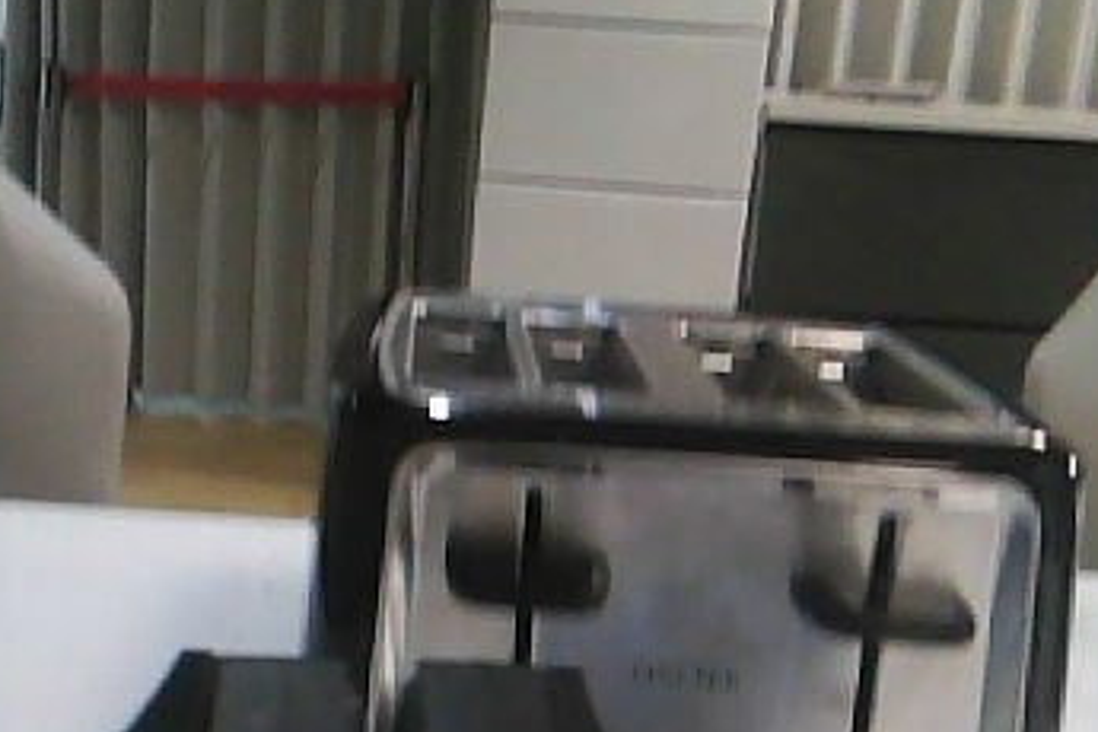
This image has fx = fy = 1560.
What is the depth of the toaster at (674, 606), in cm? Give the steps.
Real size ~ 24.4 cm
Endpoints: (315, 575), (1063, 640)
Apparent size = sqrt((1063 - 315)**2 + (640 - 575)**2) = 751 px
Depth = focal length * real size / apparent size = 1560 * 24.4 / 751 = 50.7 cm
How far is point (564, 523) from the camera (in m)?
0.51
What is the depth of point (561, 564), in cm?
50.4
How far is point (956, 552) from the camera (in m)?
0.50
